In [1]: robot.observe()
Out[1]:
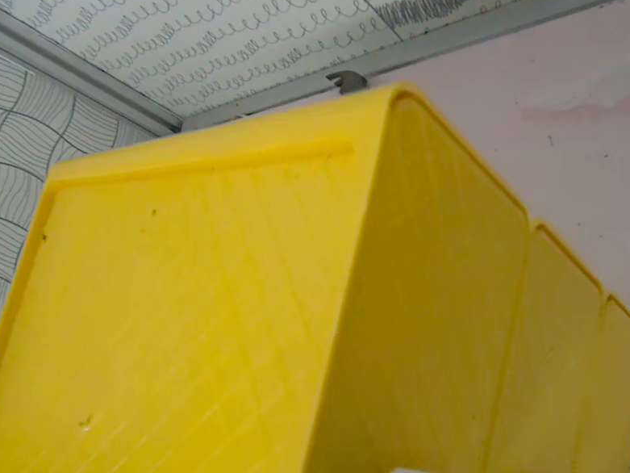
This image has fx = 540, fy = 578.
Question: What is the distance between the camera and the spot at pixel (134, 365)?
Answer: It's 6.5 in away.

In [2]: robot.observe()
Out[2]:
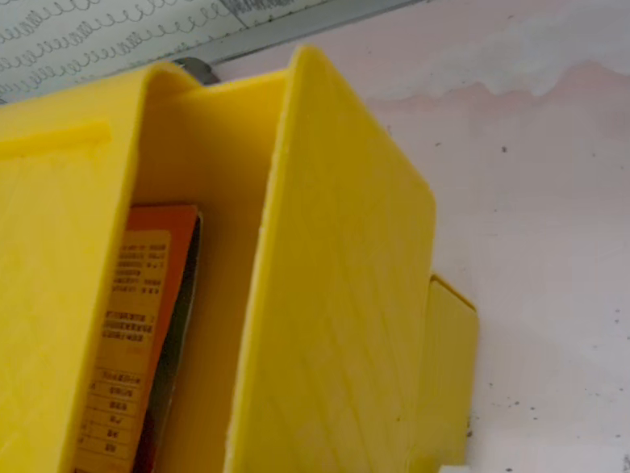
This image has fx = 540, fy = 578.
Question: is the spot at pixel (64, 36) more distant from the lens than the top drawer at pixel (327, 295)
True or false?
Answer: True.

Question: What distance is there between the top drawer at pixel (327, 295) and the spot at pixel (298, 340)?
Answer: About 0.5 in apart.

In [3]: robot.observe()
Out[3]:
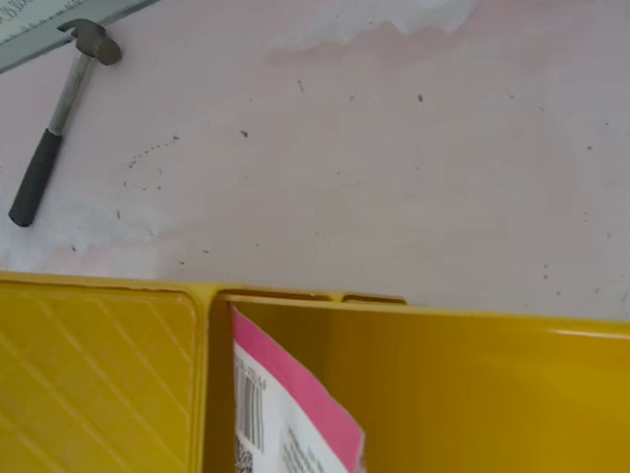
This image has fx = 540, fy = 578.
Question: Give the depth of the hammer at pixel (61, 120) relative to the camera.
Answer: Approximately 18.1 in.

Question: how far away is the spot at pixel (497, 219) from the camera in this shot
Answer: That's 10.4 in.

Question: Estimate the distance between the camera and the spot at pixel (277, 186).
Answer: Roughly 13.4 in.

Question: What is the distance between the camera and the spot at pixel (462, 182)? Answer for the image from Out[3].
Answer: Depth: 10.9 in.

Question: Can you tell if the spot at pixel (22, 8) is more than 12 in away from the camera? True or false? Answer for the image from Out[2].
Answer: True.

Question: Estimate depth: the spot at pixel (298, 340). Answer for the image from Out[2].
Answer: That's 3.8 in.

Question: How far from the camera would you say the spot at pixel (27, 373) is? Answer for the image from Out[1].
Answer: Estimated at 8.6 in.

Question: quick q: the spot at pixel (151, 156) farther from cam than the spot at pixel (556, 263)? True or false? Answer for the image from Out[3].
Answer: True.

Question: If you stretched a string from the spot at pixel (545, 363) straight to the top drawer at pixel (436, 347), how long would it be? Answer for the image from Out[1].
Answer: My estimate is 2.5 in.

